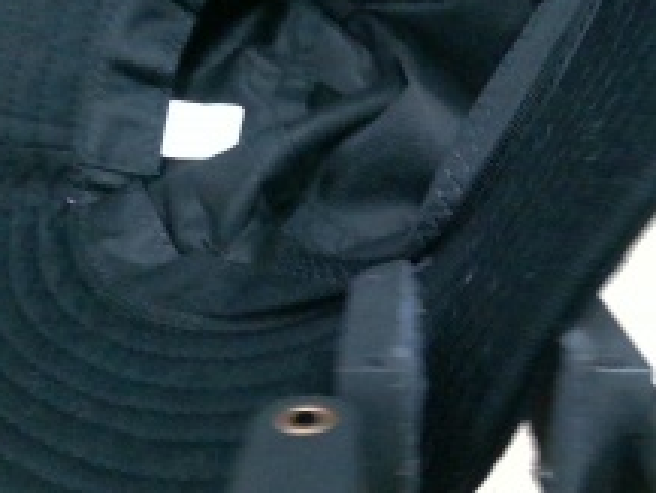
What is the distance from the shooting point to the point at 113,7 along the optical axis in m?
0.25

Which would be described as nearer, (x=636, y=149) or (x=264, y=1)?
(x=636, y=149)

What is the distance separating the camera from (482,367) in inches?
3.56

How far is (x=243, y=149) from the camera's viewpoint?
237mm

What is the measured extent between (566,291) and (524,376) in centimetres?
1.3

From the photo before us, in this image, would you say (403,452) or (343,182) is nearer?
(403,452)

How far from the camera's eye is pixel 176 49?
0.25m

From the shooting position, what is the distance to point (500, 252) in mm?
98

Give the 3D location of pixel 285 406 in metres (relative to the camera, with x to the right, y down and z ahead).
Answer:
(-0.005, 0.018, 0.075)

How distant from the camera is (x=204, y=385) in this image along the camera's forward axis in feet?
0.59

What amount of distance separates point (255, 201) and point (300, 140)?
2.6cm

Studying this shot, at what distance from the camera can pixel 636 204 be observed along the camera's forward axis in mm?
74

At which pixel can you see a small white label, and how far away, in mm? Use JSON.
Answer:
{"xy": [207, 125], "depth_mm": 251}

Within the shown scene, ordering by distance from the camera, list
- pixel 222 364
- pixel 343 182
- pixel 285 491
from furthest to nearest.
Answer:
pixel 343 182 → pixel 222 364 → pixel 285 491

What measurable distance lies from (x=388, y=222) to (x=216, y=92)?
0.293ft

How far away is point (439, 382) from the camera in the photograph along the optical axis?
10.1 cm

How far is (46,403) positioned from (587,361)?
0.498 ft

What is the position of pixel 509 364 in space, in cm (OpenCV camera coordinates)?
(2.4, 1.6, 8.5)
